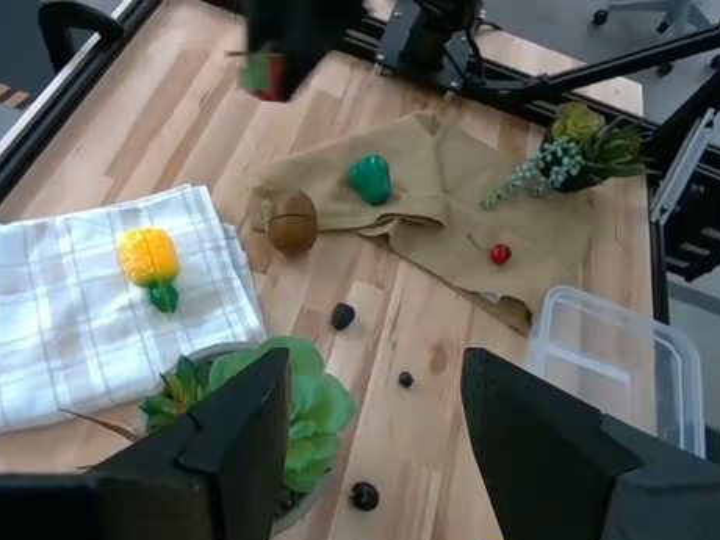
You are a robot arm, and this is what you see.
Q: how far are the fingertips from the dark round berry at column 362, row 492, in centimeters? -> approx. 36.4 centimeters
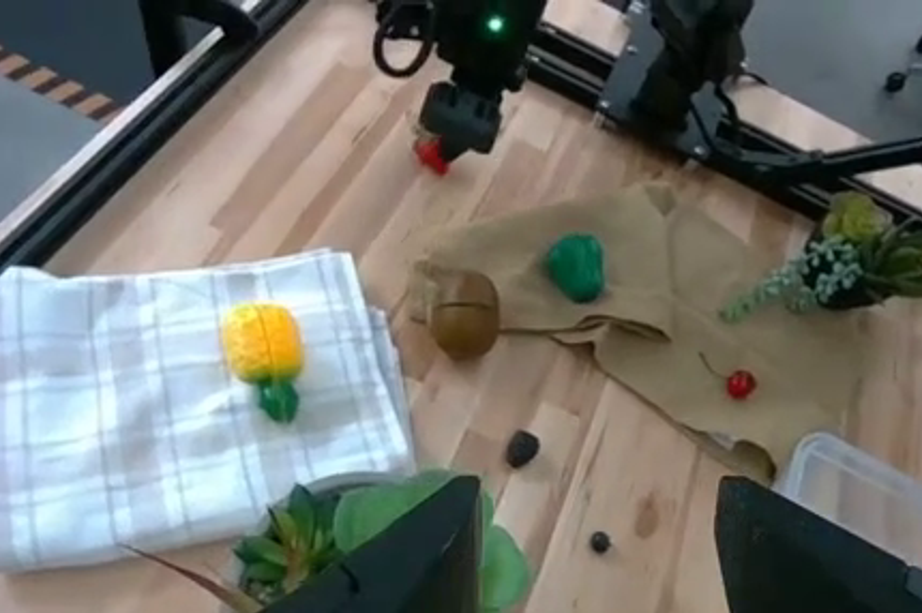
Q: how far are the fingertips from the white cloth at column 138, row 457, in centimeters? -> approx. 41.2 centimeters
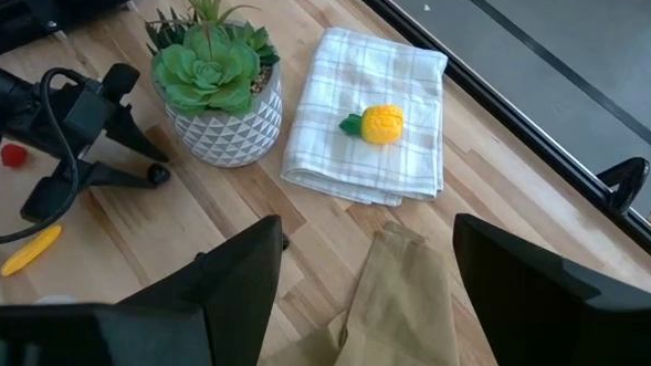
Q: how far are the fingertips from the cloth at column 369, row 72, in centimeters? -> approx. 44.1 centimeters
